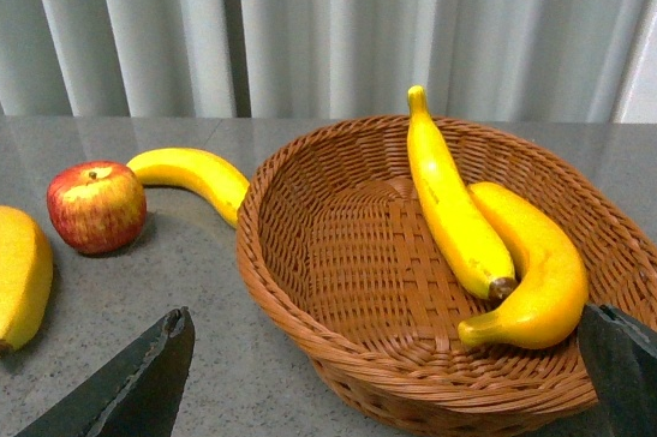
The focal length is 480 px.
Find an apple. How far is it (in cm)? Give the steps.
Position in the image: (96, 198)
Endpoints: (96, 161), (96, 253)
Span in pixels = 253 - 161 = 92 px
True span ~ 7.3 cm
Distance from the camera = focal length * true span / span in pixels = 480 * 7.3 / 92 = 38.1 cm
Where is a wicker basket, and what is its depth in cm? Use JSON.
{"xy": [339, 258], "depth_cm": 35.5}
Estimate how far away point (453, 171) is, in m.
0.374
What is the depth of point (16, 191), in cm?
47.7
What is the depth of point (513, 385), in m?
0.203
